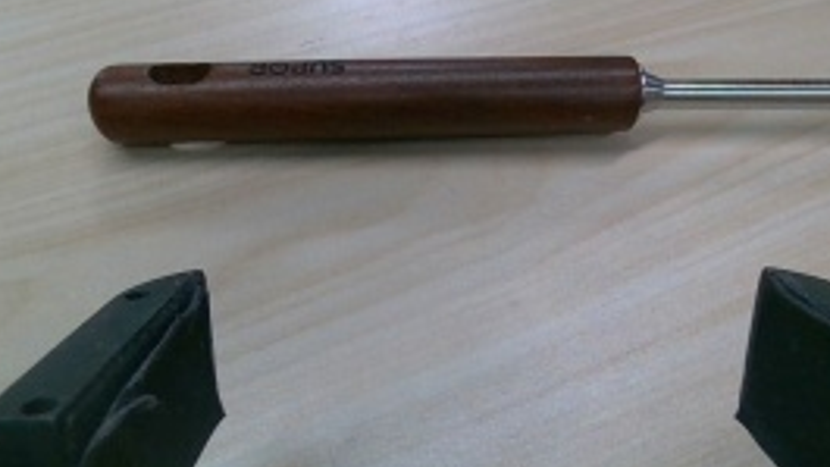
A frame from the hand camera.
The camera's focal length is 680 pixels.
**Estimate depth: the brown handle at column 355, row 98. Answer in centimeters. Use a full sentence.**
Relative to the camera, the brown handle at column 355, row 98 sits at a depth of 15.5 cm.

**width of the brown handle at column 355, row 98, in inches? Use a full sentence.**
From the image, the width of the brown handle at column 355, row 98 is estimated at 0.7 in.

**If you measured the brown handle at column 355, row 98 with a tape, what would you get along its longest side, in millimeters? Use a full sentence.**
The maximum extent of the brown handle at column 355, row 98 is roughly 125 mm.

